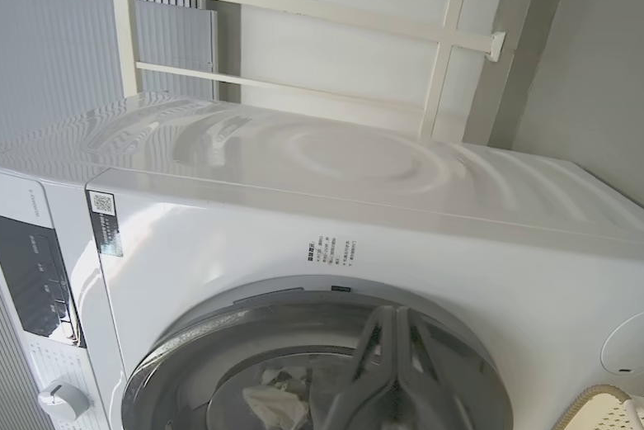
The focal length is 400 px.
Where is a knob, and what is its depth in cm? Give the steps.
Location: (63, 402)
Opposite edges: (47, 385), (78, 416)
Span in the image = √((78 - 47)² + (416 - 385)²) = 44 px
Real span ≈ 5.0 cm
Depth = focal length · real span / span in the image = 400 · 5.0 / 44 = 45.5 cm
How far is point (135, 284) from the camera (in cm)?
38.1
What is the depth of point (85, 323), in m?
0.408
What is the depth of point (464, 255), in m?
0.402
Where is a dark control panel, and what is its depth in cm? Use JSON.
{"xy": [35, 277], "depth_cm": 38.3}
